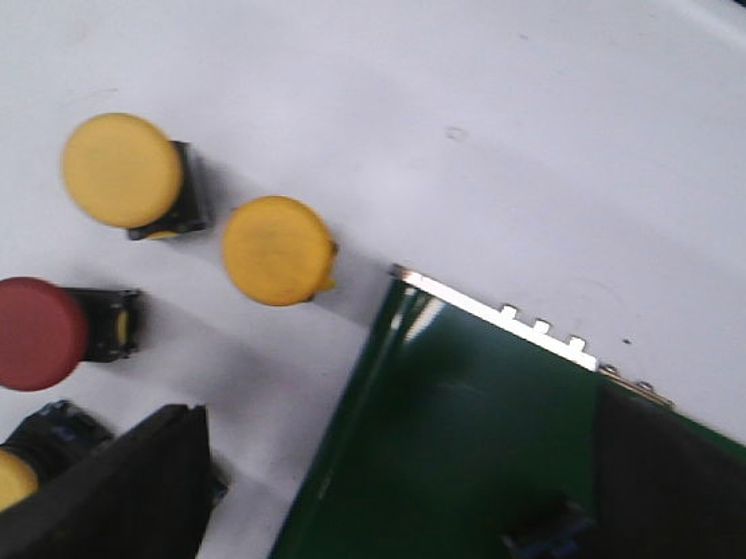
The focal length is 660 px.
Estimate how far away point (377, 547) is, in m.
0.24
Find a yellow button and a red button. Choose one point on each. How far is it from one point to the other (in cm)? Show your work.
Yellow button: at (122, 171), depth ~ 22.1 cm
Red button: at (27, 325), depth ~ 21.9 cm
Gap in the image plane ~ 6.0 cm
Depth gap = 22.1 - 21.9 = 0.2 cm
Straight-line distance = sqrt(gap in the image plane**2 + depth gap**2) = sqrt(6.0**2 + 0.2**2) = 6.0 cm
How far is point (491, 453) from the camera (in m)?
0.24
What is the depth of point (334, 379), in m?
0.30
